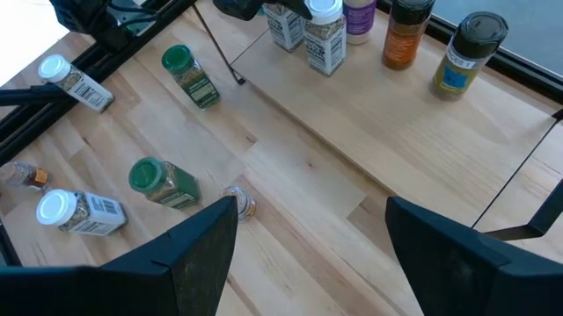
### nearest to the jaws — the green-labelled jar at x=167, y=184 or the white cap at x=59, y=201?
The green-labelled jar.

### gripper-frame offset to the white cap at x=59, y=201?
29.7 cm to the left, then 11.9 cm down, then 21.8 cm forward.

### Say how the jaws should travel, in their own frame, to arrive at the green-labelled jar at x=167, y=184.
15.8 cm to the left, then 9.7 cm down, then 22.3 cm forward.

